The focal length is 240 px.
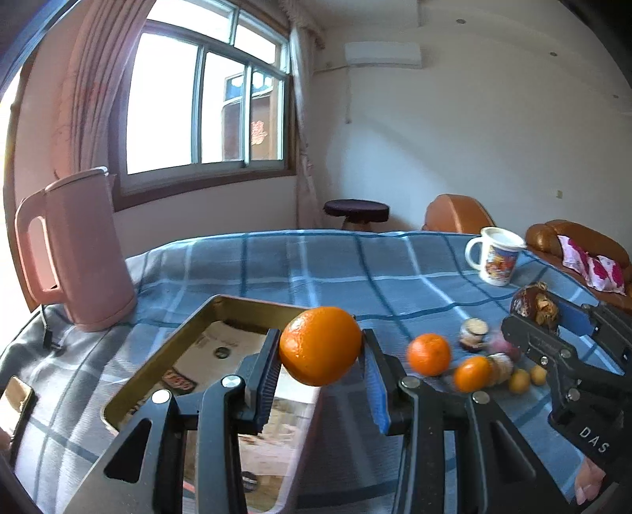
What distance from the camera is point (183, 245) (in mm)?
408

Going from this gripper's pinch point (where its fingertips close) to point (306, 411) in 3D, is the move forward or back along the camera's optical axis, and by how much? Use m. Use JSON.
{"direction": "forward", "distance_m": 0.054}

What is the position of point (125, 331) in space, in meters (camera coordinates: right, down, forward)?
(-0.270, 0.082, 0.253)

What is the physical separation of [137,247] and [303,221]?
1.852m

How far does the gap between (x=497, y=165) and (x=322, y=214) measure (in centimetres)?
204.1

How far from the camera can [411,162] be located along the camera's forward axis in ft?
7.236

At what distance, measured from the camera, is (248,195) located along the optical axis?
1734mm

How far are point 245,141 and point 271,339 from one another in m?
1.939

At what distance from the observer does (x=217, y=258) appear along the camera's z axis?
1.305ft

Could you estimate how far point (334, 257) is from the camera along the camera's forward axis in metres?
0.429

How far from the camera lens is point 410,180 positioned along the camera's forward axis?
2.291m

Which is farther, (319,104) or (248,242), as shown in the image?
(319,104)

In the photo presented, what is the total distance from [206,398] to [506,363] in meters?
0.262

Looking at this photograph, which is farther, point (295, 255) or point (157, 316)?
point (295, 255)

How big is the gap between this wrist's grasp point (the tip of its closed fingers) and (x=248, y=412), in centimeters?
6.8

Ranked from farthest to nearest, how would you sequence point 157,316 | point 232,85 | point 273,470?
point 232,85, point 157,316, point 273,470

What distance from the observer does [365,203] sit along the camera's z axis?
2296 millimetres

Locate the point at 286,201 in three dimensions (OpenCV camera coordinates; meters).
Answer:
(-0.314, -0.698, 2.294)

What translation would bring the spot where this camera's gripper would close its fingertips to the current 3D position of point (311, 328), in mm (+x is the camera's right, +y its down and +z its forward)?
(-3, -11, -27)

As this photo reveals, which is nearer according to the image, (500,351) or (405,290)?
(500,351)

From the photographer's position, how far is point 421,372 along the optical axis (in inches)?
8.32

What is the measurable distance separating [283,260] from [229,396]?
1.158 ft

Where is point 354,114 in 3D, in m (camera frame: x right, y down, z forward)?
(0.392, -1.695, 2.191)

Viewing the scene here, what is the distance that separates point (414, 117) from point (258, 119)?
1.549 m

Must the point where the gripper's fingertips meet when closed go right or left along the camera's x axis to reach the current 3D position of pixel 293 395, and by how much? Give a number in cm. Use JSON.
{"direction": "left", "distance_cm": 2.3}

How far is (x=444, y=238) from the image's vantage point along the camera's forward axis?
0.481 meters

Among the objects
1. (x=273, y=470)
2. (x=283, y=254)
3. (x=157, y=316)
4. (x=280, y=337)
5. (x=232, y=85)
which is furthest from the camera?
(x=232, y=85)
